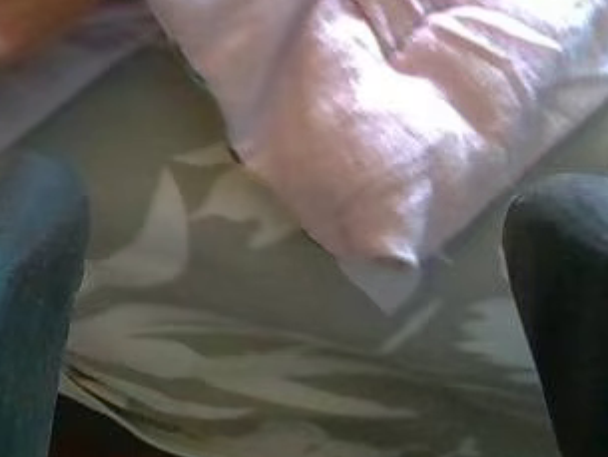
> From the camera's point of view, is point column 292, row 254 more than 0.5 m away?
no
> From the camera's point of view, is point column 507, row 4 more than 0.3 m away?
no
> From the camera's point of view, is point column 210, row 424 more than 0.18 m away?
yes
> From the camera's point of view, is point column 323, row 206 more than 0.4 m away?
no
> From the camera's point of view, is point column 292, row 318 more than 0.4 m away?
no
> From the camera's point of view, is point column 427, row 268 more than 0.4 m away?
no
